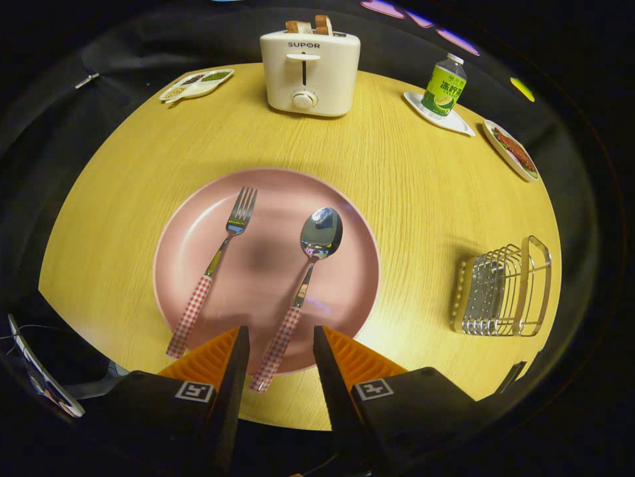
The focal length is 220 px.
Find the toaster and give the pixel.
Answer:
(309, 74)

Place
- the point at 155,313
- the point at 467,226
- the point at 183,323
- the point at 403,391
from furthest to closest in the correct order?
the point at 467,226, the point at 155,313, the point at 183,323, the point at 403,391

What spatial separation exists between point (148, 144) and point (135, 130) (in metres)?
0.11

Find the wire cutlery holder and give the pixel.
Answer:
(505, 288)

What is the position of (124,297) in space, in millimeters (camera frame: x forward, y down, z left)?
(163, 76, 213)

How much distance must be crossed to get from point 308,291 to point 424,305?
119 millimetres

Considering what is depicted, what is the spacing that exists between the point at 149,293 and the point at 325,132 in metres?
0.31

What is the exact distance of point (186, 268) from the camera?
0.17m

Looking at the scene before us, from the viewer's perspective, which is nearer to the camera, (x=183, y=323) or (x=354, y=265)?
(x=183, y=323)

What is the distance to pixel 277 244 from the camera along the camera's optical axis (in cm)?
19.6

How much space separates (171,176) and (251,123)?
14.6 cm

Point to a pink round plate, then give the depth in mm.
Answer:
(198, 232), 188 mm

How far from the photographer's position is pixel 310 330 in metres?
0.17

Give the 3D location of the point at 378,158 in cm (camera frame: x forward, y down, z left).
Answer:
(25.3, -11.7, -8.0)

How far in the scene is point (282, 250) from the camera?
0.636 ft

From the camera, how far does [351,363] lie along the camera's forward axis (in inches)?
3.73

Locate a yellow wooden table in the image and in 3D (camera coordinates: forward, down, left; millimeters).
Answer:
[423,199], at (236, -54, -128)

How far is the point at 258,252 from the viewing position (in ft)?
0.63

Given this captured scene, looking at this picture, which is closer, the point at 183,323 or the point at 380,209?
the point at 183,323

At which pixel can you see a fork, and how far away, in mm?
(216,264), 174 mm

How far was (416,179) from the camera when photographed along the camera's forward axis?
24.6 cm

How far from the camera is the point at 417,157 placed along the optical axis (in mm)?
262
